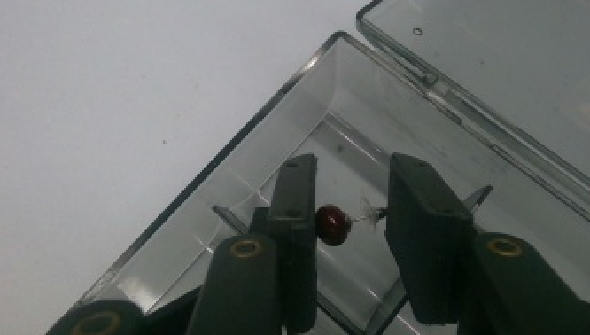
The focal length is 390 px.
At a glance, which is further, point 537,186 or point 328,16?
point 328,16

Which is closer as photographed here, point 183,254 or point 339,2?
point 183,254

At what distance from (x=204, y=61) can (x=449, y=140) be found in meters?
0.100

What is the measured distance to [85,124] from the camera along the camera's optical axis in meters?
0.155

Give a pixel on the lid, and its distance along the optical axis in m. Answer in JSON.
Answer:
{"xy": [539, 55], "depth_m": 0.145}

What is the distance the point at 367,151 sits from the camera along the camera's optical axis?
0.139m

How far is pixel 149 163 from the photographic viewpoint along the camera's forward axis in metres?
0.149

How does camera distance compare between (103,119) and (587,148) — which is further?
(103,119)

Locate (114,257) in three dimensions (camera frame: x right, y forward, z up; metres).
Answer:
(-0.065, 0.141, -0.032)

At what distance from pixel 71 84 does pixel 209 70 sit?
0.058 meters

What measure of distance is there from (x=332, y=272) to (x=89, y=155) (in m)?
0.103

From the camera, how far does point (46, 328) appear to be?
5.38 inches

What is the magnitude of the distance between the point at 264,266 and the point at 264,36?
118mm

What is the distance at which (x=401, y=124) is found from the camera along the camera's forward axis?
0.128 meters

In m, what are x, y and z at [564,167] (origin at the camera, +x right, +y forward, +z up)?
(0.096, 0.132, 0.000)

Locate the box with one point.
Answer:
(229,165)

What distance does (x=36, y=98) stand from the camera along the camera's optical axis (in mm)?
160

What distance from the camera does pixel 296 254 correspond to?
71 mm

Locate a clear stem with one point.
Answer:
[362, 218]

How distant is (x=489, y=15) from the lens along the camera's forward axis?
152 mm
